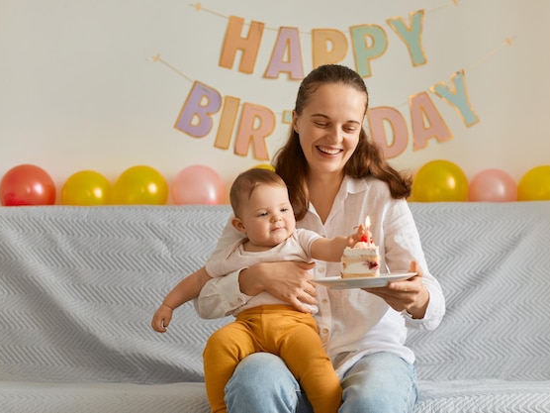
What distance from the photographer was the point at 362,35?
320 cm

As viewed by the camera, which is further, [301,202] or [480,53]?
[480,53]

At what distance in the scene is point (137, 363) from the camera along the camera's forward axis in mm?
2516

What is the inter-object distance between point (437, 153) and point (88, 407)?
1817 mm

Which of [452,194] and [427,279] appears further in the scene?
[452,194]

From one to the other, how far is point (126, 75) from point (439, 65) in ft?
4.19

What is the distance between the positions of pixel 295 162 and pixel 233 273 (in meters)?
0.36

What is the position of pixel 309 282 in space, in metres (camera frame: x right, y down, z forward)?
(0.08, 0.17, 1.79)

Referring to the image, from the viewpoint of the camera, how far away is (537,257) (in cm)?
262

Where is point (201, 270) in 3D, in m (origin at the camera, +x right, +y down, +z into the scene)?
(-0.18, 0.16, 1.95)

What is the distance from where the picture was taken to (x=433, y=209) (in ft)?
8.87

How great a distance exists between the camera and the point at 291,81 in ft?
10.5

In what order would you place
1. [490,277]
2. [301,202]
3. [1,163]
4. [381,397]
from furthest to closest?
[1,163], [490,277], [301,202], [381,397]

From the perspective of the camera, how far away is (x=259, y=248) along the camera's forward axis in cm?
187

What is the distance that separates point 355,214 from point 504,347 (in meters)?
0.88

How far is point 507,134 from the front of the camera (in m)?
3.18

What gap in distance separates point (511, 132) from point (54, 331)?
75.7 inches

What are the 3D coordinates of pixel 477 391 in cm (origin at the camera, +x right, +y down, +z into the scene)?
(51, 46, 196)

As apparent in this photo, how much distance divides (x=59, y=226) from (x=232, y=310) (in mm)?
1109

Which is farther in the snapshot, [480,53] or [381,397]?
[480,53]

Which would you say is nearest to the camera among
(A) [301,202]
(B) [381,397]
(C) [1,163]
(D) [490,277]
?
(B) [381,397]

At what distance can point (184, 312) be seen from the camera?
102 inches

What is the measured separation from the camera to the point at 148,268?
2.66 meters
